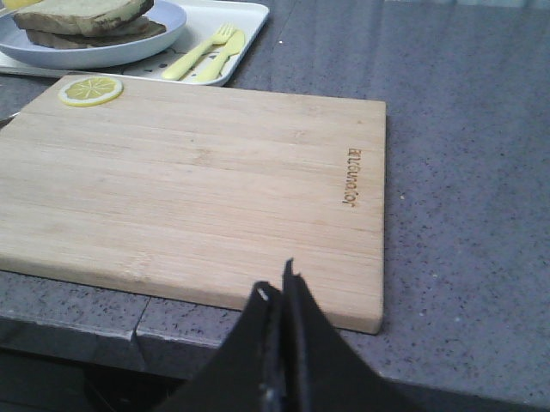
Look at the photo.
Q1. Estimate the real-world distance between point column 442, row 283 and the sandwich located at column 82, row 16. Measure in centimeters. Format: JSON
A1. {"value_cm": 42.4}

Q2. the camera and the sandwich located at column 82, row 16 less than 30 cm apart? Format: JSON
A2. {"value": false}

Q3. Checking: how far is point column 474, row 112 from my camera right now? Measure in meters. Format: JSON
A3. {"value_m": 0.420}

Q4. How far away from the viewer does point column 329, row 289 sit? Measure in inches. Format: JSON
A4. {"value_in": 9.5}

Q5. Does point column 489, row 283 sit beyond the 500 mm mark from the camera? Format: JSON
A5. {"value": false}

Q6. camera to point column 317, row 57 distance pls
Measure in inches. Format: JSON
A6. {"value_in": 20.7}

